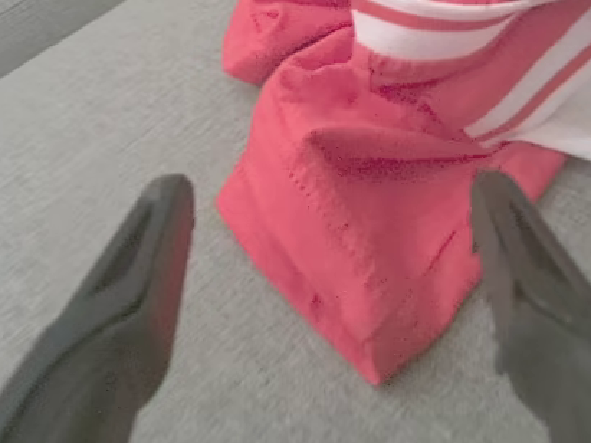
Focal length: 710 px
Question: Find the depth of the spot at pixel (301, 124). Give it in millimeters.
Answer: 178 mm

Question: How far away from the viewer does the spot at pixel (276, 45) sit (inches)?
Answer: 9.1 in

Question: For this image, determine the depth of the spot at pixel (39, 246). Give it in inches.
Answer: 9.2 in

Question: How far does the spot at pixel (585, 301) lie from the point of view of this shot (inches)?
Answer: 3.1 in

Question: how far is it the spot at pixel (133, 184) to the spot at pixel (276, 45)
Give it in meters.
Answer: 0.067 m

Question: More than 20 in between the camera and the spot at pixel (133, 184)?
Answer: No

